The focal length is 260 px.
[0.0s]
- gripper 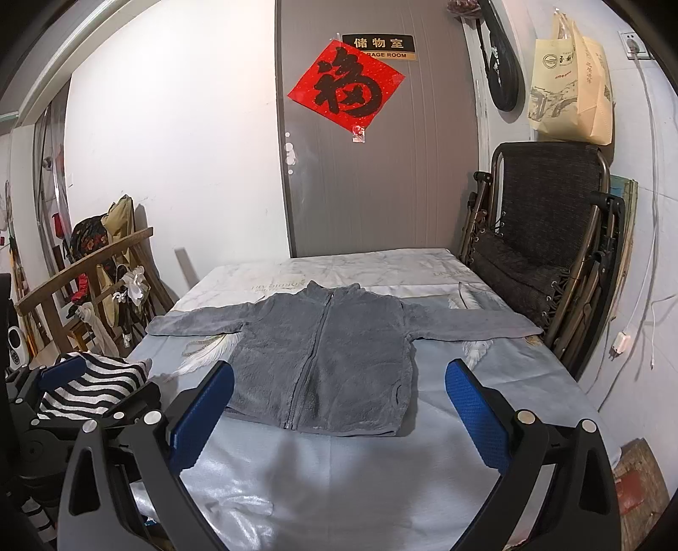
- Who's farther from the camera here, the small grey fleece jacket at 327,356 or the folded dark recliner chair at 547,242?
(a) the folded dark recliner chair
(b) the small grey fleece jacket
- (a) the folded dark recliner chair
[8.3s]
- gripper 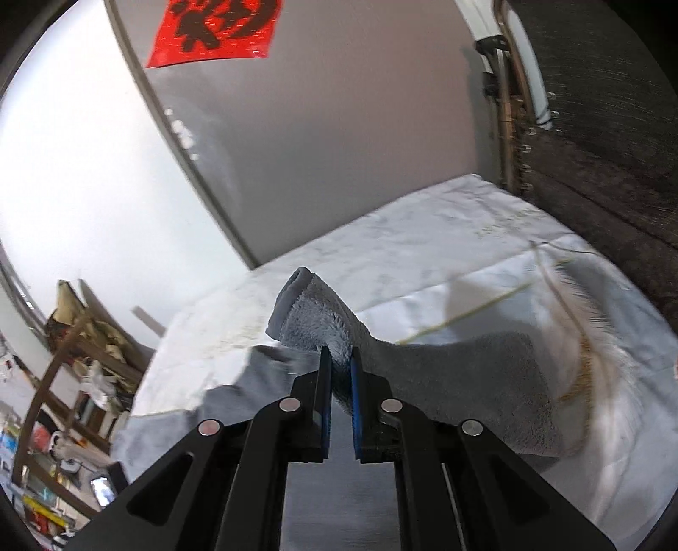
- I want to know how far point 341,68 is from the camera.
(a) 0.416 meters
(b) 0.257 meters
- (a) 0.416 meters
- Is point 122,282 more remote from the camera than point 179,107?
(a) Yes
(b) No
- (a) Yes
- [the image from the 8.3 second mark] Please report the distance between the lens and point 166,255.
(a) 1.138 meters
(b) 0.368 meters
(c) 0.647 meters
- (c) 0.647 meters
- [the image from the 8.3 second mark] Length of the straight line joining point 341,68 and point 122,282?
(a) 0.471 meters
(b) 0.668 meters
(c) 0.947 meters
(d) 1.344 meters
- (c) 0.947 meters
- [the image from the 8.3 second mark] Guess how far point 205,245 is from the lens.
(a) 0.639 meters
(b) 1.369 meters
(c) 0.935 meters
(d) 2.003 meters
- (a) 0.639 meters
